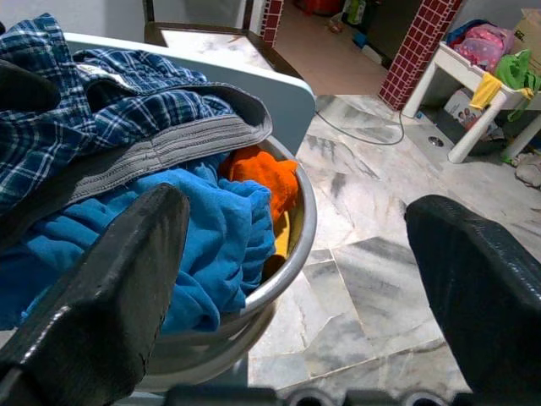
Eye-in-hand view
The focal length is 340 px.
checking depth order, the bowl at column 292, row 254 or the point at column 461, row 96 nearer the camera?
the bowl at column 292, row 254
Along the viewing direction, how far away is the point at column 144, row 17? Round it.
about 1.05 m
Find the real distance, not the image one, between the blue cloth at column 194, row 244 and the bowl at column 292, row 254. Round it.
about 0.12 m
